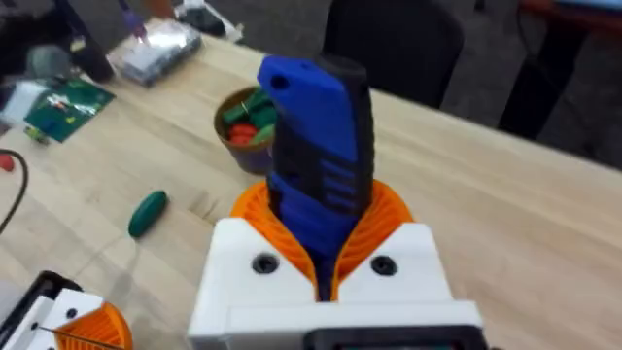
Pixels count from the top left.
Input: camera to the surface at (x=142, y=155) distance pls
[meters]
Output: 0.731 m
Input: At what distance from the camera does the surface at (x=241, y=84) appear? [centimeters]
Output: 81.8 cm
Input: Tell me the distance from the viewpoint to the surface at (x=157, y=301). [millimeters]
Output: 551 mm
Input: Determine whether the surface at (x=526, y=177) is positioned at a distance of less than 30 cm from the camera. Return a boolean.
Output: False
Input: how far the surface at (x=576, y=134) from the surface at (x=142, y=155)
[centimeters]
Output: 189.5 cm
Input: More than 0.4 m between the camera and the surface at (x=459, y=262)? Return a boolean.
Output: True
